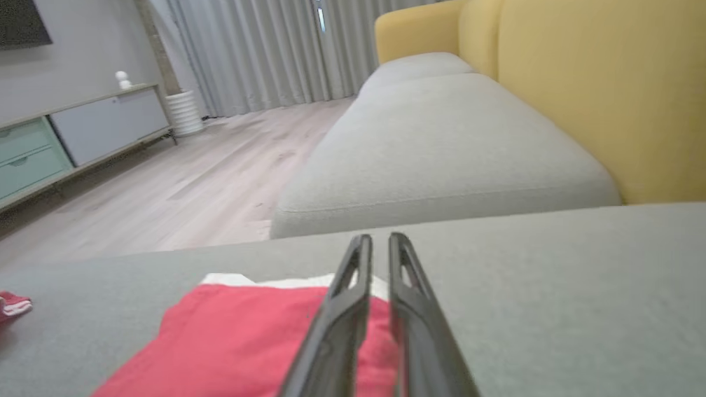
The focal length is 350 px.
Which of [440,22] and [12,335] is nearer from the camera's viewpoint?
[12,335]

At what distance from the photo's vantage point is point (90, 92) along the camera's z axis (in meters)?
2.62

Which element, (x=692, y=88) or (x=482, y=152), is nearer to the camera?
(x=692, y=88)

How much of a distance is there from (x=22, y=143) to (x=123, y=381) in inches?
91.05

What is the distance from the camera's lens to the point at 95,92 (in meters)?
2.65

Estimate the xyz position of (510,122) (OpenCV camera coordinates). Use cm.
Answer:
(32.5, -15.8, 70.4)

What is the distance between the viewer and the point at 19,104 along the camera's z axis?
2.16 meters

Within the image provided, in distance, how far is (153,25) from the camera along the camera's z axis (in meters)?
2.96

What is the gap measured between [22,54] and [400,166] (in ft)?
9.14

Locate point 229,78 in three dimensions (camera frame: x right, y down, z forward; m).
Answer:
(-1.278, -1.240, 3.740)

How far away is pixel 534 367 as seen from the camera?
18.7 centimetres

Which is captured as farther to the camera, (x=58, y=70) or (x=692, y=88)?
(x=58, y=70)

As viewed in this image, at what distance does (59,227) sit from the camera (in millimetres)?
1732

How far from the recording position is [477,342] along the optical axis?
20.9 centimetres

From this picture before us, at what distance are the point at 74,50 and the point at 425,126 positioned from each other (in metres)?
2.91

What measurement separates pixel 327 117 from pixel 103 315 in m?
2.66

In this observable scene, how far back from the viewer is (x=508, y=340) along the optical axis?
0.21 metres
